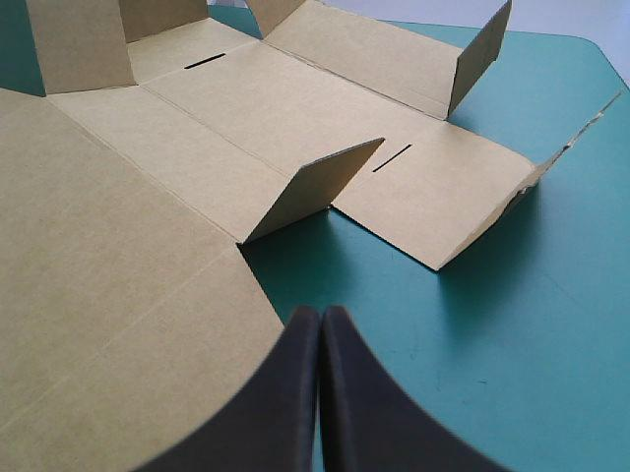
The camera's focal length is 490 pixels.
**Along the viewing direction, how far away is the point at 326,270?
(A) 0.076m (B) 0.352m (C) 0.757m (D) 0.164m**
B

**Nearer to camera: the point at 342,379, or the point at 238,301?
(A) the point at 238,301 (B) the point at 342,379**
B

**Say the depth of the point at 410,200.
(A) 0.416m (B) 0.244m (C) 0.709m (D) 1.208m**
A

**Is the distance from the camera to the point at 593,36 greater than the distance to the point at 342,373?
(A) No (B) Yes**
B

